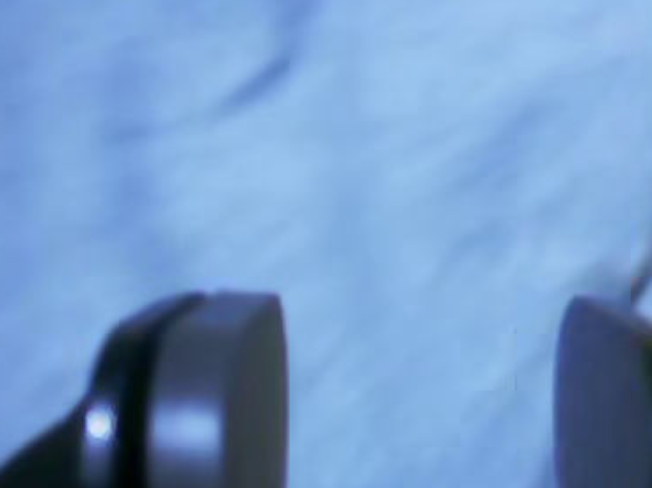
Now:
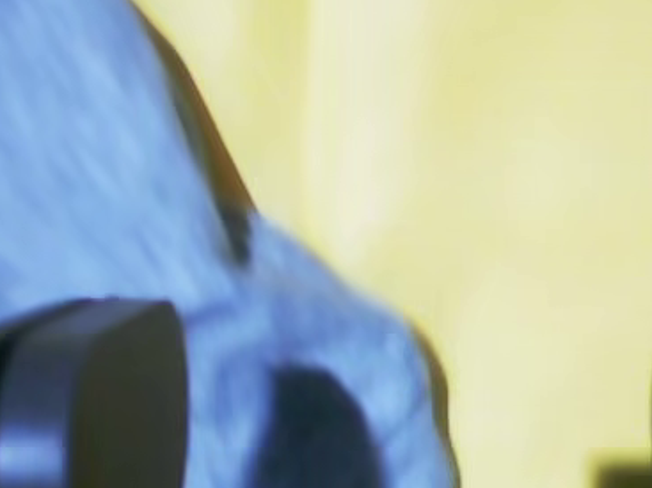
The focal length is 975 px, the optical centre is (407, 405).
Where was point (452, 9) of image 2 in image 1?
out of view
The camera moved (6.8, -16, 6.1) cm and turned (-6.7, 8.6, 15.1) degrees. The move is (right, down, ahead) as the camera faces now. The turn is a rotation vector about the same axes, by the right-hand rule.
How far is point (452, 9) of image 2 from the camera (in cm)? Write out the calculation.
Match in image 1: out of view, so can't triangulate
Depth ≈ 19.7 cm
